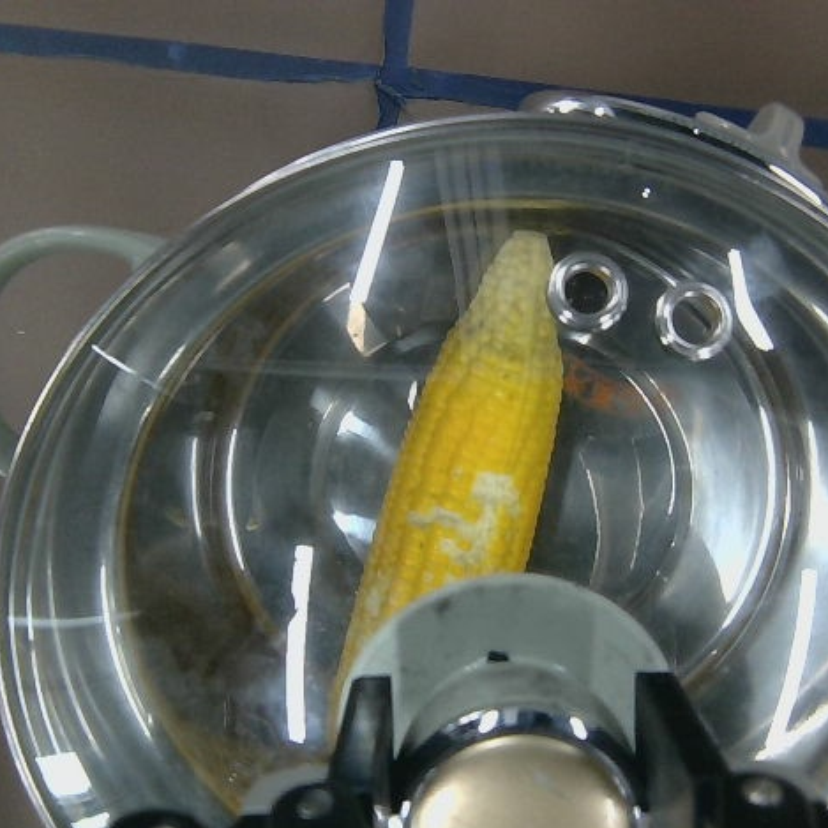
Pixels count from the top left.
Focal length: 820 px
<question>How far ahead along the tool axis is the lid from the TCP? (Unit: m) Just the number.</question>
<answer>0.099</answer>
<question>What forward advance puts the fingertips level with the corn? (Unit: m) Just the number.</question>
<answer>0.081</answer>
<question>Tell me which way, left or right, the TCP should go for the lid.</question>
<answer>right</answer>
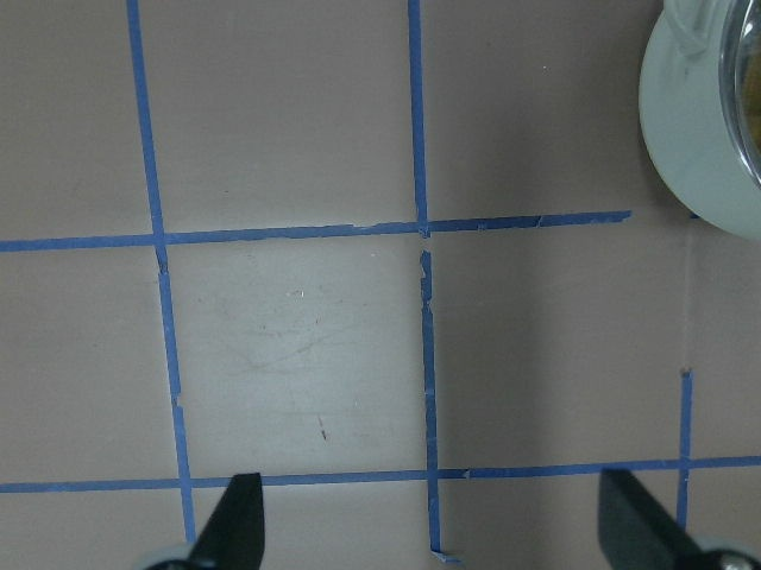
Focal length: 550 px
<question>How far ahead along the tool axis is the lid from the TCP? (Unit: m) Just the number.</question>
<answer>0.204</answer>
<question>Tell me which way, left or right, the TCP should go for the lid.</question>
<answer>right</answer>
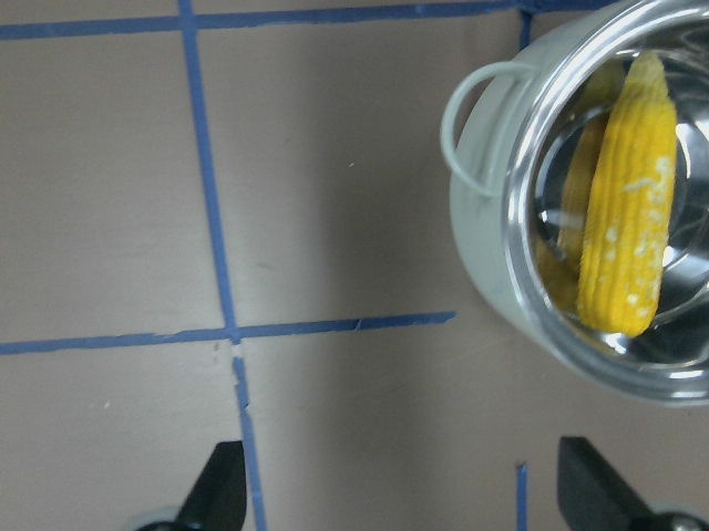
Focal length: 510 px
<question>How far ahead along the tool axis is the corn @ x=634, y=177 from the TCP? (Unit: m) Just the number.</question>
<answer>0.168</answer>
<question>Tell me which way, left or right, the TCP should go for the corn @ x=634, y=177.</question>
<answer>right</answer>
